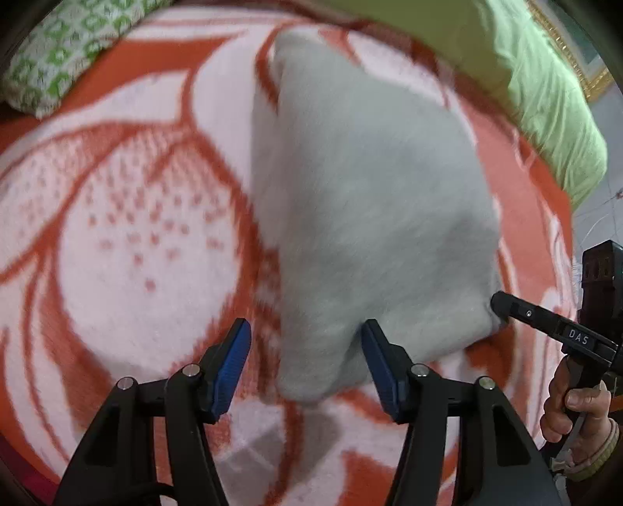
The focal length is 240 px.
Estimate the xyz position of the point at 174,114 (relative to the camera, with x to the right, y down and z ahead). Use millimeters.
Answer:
(-136, -145, 180)

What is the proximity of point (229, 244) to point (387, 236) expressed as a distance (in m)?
0.108

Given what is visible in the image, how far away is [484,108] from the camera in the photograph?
0.354 metres

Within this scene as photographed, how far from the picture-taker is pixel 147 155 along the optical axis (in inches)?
6.34

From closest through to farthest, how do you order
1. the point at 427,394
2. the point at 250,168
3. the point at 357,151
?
the point at 427,394
the point at 357,151
the point at 250,168

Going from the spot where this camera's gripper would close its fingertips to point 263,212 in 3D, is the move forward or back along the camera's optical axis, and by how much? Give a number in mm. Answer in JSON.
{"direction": "forward", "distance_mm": 50}

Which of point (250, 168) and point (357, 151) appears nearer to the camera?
point (357, 151)

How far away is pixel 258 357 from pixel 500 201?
439 mm

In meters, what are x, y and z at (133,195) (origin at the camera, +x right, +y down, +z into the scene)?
(-0.141, -0.050, 0.149)

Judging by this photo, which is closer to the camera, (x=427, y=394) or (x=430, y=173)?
(x=427, y=394)

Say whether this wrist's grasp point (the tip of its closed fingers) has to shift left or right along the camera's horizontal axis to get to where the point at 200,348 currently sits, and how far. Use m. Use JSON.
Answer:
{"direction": "left", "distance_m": 0.070}

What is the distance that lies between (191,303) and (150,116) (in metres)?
0.196

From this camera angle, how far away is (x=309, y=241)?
0.124m

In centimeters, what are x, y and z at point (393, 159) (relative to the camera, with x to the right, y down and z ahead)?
(5.7, -6.6, 14.3)

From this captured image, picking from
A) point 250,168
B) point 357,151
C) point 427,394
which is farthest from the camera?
point 250,168

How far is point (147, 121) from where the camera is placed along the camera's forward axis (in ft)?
0.553

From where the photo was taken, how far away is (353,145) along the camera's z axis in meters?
0.133

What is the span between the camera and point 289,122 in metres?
0.140

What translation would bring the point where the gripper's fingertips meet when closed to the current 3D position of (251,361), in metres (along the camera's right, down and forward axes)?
(-0.037, 0.033, 0.012)

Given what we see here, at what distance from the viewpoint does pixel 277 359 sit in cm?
14.8

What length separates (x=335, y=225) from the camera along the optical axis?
12.3 cm

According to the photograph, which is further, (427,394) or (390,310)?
(390,310)

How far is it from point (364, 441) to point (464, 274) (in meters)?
0.158

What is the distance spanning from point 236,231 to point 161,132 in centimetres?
13.2

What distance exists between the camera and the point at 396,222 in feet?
0.449

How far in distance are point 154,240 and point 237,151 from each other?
105mm

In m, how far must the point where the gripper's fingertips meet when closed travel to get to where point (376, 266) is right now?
0.049
